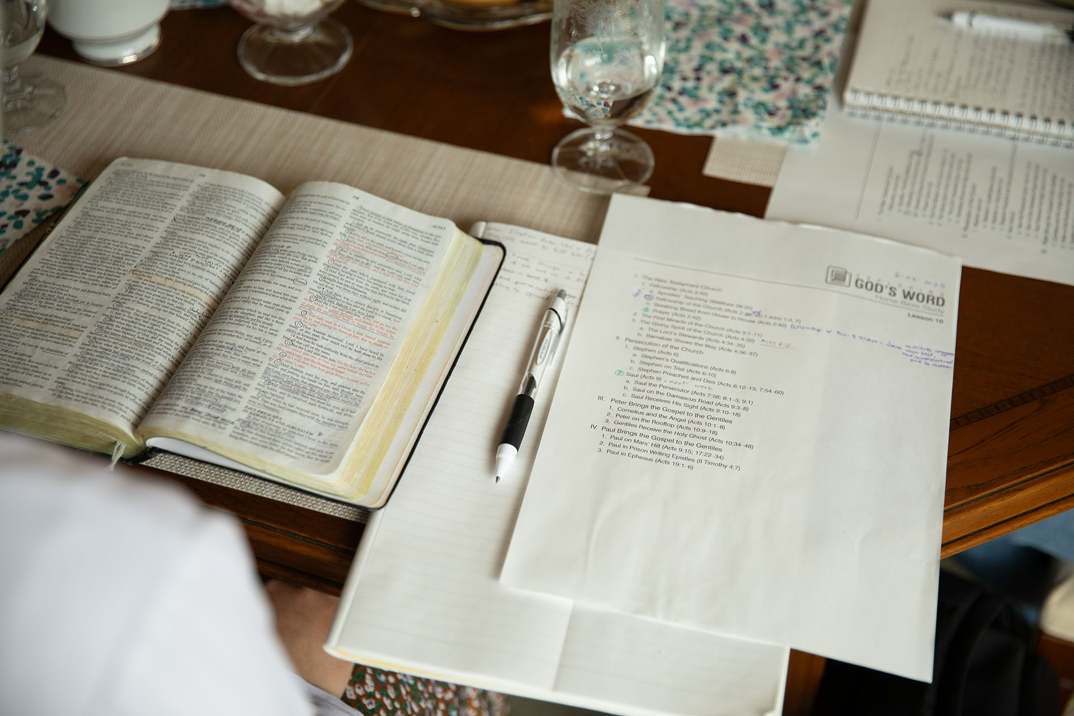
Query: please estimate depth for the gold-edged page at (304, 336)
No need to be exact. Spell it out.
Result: Fifty-two centimetres
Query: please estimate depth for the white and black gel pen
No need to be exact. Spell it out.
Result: Fifty-four centimetres
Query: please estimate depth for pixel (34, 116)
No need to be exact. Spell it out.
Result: Seventy centimetres
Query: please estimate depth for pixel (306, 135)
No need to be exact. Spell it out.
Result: Sixty-nine centimetres
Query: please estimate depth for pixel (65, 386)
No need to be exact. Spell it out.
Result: Fifty-one centimetres
